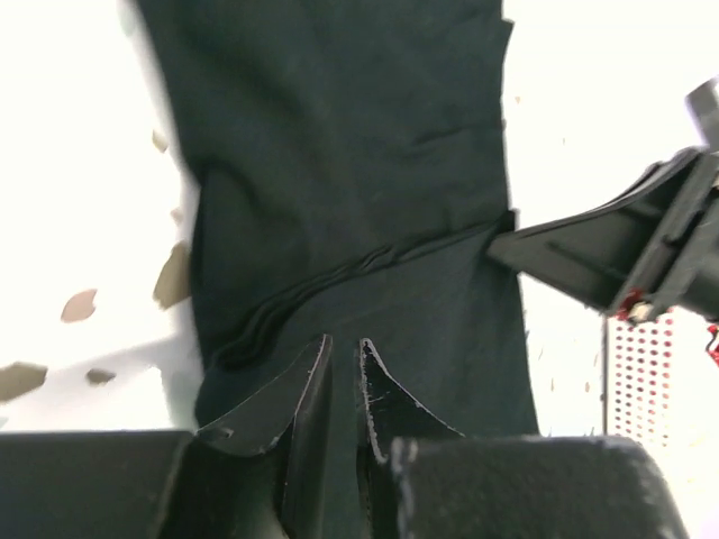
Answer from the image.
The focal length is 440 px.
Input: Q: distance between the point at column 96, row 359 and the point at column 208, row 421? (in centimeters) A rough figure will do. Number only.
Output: 5
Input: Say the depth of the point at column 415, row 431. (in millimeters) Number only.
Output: 73
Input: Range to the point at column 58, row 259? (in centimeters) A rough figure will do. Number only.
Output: 14
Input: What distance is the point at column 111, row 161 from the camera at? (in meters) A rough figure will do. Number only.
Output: 0.15
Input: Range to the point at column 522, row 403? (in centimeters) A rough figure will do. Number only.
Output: 33
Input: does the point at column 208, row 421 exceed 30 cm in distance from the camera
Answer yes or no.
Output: no
